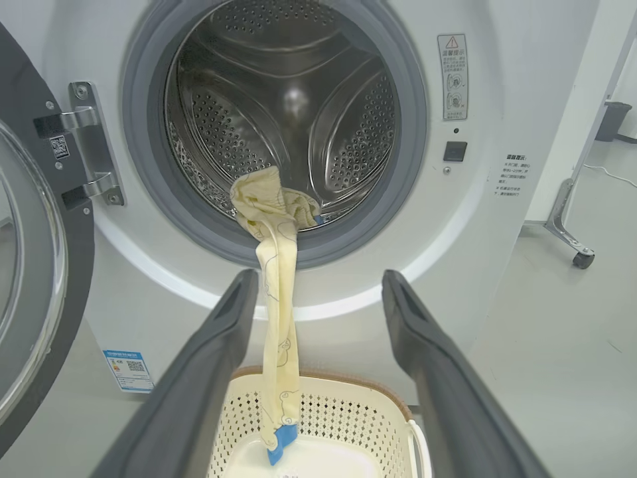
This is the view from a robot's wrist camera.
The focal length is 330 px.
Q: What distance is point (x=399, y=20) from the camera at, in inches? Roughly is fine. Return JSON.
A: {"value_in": 11}
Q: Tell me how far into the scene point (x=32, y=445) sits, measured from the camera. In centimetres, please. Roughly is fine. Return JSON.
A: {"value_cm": 51}
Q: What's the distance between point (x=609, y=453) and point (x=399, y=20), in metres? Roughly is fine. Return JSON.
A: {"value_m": 0.73}
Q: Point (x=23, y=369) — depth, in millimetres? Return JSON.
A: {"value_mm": 220}
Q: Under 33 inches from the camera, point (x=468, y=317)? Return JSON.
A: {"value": true}
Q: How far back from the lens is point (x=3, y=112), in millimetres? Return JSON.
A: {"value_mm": 242}
